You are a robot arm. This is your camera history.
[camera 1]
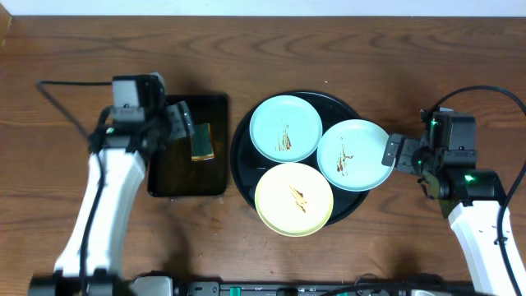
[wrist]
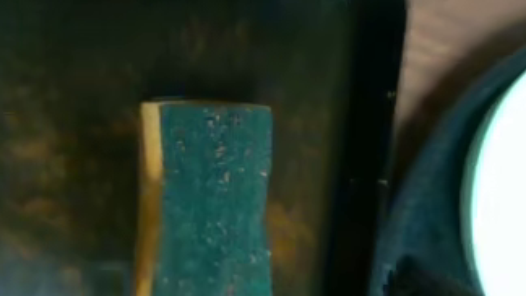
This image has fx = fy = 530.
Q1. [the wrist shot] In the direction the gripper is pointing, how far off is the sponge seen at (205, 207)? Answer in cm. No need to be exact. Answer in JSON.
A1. {"result_cm": 10}

